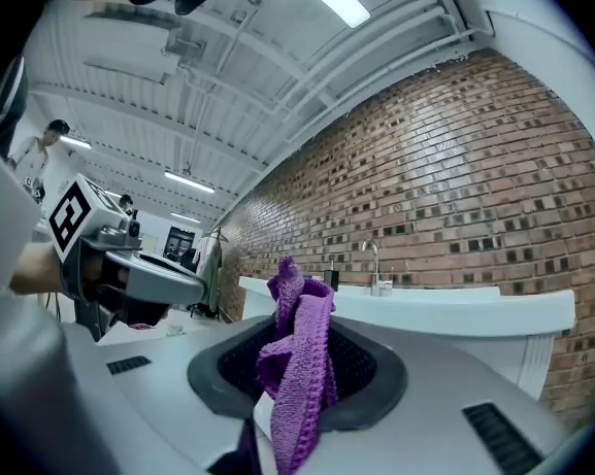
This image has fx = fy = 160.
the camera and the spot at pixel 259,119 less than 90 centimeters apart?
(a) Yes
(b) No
(b)

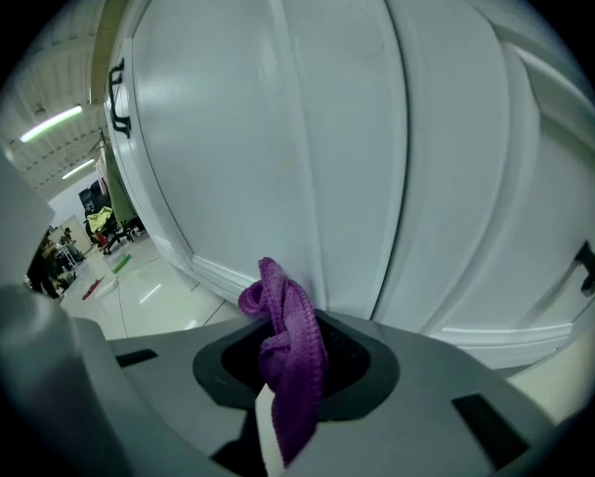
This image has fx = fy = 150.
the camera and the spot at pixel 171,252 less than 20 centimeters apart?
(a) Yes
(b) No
(b)

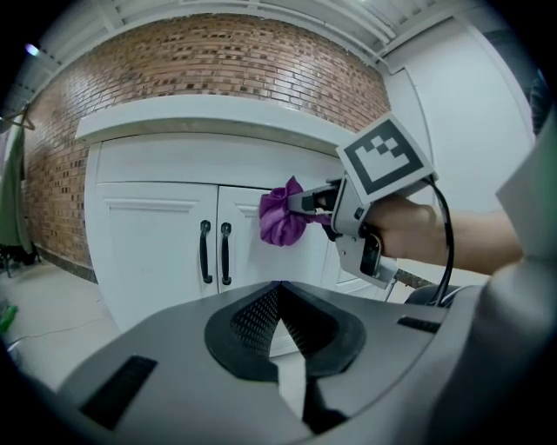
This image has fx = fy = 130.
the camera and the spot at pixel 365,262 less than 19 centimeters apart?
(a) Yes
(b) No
(a)

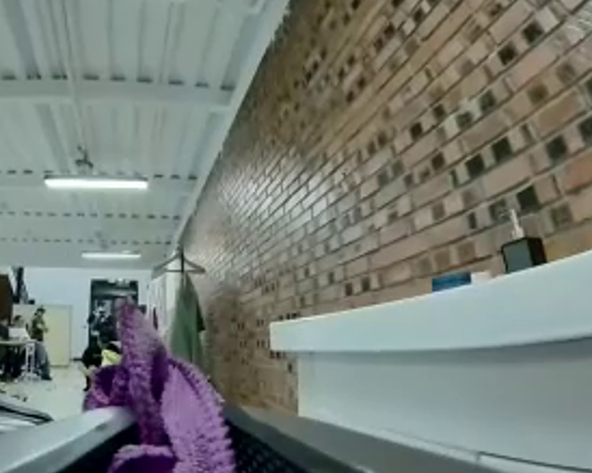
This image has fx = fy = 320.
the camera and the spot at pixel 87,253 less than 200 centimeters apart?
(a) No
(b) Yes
(a)

